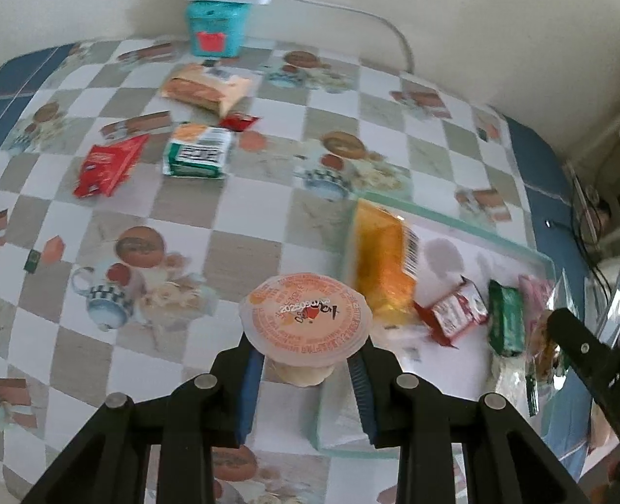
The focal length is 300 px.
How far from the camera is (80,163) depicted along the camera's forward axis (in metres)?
0.255

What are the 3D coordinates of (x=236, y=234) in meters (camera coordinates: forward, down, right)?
(0.264, -0.015, -0.067)

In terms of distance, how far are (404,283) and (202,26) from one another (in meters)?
0.393

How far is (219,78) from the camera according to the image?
28.2 centimetres

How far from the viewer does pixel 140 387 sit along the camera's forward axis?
0.200 meters

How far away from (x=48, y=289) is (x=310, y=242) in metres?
0.266

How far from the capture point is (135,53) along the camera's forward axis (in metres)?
0.330

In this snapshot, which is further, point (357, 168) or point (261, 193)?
point (357, 168)

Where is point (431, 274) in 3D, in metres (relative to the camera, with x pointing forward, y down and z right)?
(0.287, 0.023, 0.124)

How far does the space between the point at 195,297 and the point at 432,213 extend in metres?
0.238

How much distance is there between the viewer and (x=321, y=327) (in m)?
0.095

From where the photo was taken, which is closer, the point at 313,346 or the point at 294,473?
the point at 313,346

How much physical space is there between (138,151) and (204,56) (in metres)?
0.226

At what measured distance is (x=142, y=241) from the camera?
0.799 ft

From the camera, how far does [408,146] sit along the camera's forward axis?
1.137 feet

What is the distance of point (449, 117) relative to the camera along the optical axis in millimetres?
392

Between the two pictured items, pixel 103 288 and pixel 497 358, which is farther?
pixel 497 358
